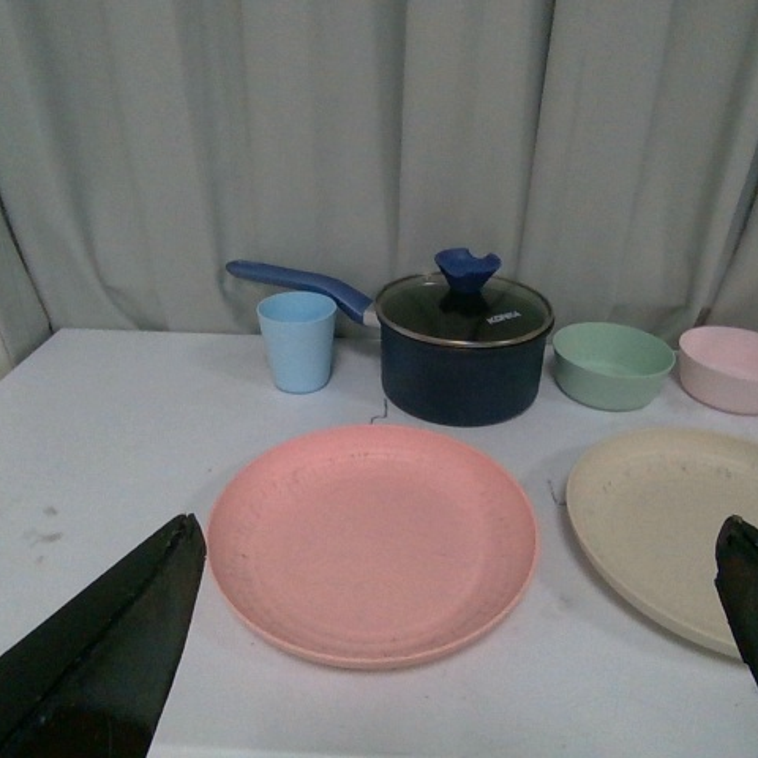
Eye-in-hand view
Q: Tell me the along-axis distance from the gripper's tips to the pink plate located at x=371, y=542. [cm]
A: Looks like 26.0 centimeters.
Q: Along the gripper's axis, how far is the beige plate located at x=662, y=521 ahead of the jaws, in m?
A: About 0.281 meters, forward only.
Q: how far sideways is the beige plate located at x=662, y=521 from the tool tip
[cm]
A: Close to 19.7 centimeters to the right.
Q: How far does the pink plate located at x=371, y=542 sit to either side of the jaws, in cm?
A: For the pink plate located at x=371, y=542: 2.1 centimeters to the left.
